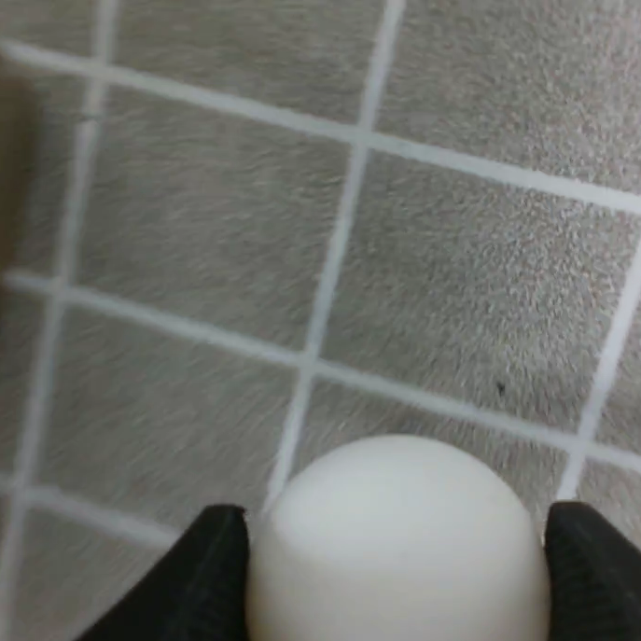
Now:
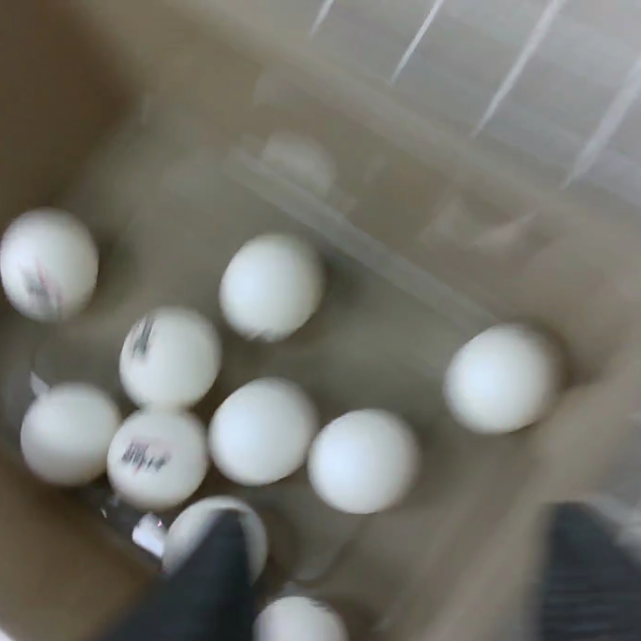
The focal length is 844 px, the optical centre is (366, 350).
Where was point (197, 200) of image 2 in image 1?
out of view
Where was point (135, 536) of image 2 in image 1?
out of view
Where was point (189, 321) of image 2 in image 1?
out of view
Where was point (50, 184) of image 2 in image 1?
out of view
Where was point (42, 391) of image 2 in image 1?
out of view
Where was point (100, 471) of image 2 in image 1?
out of view
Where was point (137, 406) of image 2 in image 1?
out of view
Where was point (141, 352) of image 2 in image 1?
out of view
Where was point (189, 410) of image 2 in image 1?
out of view
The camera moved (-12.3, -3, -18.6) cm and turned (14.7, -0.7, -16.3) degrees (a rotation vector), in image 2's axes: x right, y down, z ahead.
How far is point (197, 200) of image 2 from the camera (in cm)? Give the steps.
Match in image 1: out of view, so can't triangulate
Depth by eye ≈ 39.2 cm
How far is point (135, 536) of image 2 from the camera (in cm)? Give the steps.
Match in image 1: out of view, so can't triangulate
Depth by eye ≈ 36.8 cm
